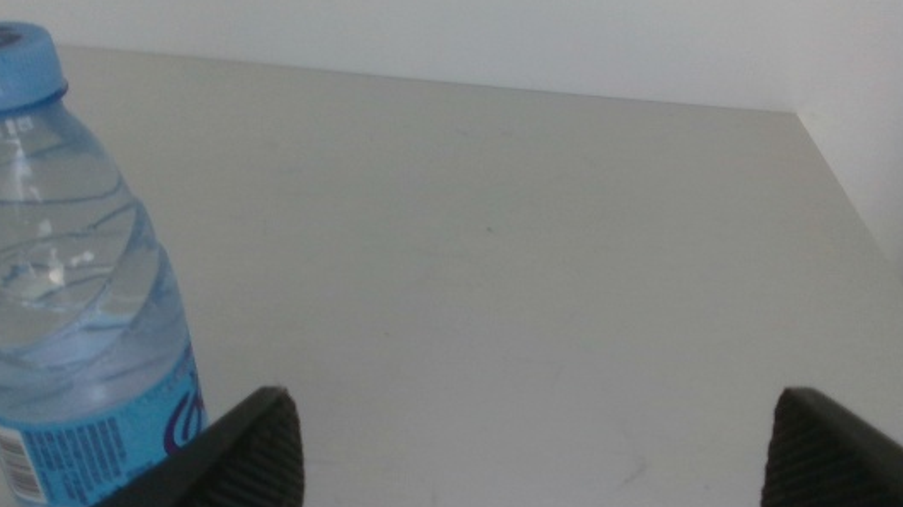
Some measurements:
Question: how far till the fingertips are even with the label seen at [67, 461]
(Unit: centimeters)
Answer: 8.8 centimeters.

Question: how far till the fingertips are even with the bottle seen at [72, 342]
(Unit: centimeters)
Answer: 8.4 centimeters.

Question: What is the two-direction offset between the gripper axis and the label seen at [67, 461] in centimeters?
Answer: Left 13.2 centimeters; down 6.9 centimeters.

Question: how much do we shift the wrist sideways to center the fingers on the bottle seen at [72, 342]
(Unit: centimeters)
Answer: Left 12.0 centimeters.

